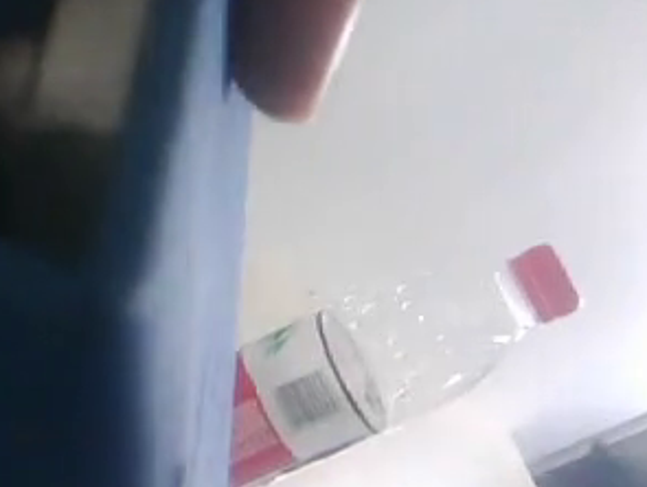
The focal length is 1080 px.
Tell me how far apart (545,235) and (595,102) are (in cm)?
16.9

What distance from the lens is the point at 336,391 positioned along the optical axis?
477 millimetres

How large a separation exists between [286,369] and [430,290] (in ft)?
0.24

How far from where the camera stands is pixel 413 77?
783 millimetres

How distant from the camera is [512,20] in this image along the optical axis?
754mm

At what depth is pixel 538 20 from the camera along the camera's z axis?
29.89 inches

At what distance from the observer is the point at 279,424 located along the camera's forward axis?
484 mm

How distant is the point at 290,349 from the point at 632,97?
46.3 centimetres

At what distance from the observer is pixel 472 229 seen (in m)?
0.95

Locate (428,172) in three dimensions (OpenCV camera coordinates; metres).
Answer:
(0.083, -0.057, 0.876)

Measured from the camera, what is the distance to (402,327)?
0.49 m

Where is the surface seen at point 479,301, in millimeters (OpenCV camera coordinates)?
(67, 26, 480)

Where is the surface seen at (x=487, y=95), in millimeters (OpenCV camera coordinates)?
(120, -109, 814)

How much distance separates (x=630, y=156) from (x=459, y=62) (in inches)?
8.14

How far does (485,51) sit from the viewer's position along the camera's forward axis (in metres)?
0.77

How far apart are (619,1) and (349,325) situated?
1.246 ft

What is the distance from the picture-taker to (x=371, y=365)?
0.49 meters
